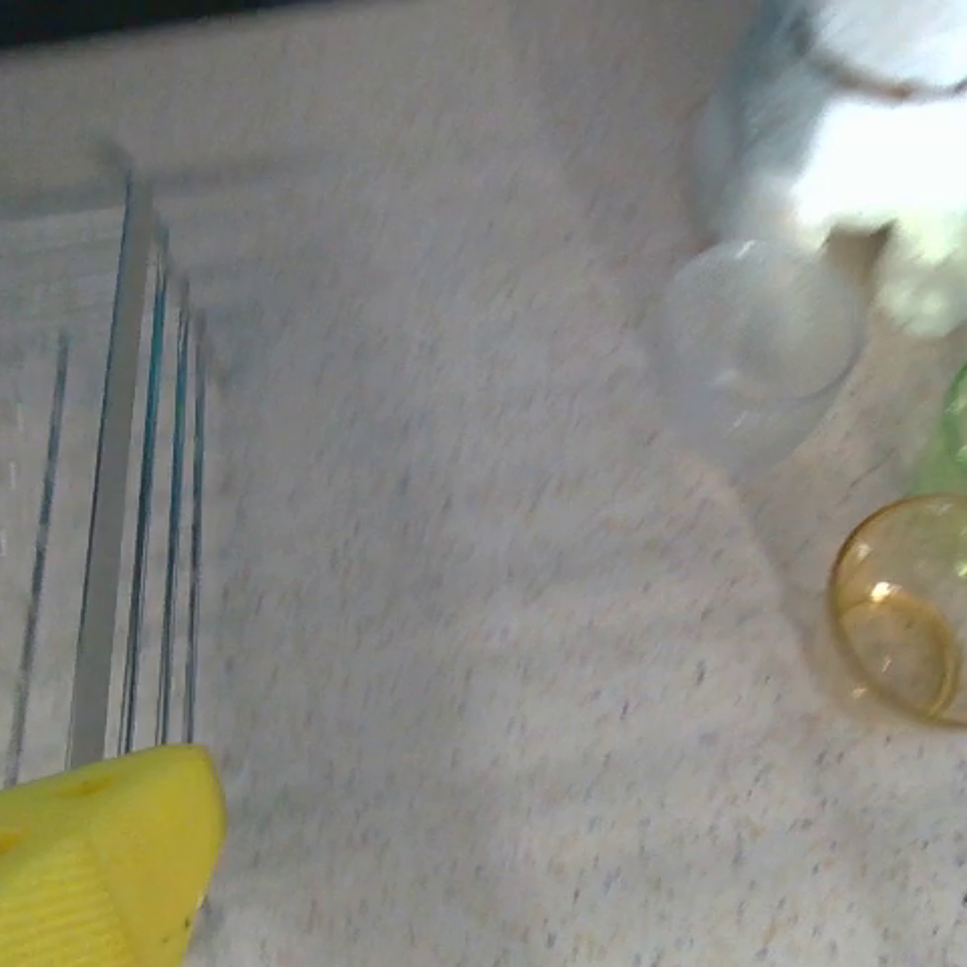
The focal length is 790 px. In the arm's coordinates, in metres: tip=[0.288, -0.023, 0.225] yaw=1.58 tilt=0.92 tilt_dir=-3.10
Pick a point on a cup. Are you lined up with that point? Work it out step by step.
Cup: pixel (760, 337)
Spot straight below the gripper: (633, 849)
Error right in the image ≈ 0.061 m
Error up in the image ≈ 0.204 m
Image right, in the arm's axes = (cos(yaw), sin(yaw)) = (cos(1.58), sin(1.58)) = (-0.009, 1.000)
Image up, in the arm's axes = (-sin(yaw), cos(yaw)) = (-1.000, -0.009)
Move = error right × image right + error up × image up = 0.061 × (-0.009, 1.000) + 0.204 × (-1.000, -0.009) = (-0.205, 0.059) m
Goal = tip + move = (0.288, -0.023) + (-0.205, 0.059) = (0.083, 0.036) m
Length of the move = √((-0.205)² + 0.059²) = 0.213 m
Lined up (within 0.02 m)? 0.213 ≥ 0.02, so no
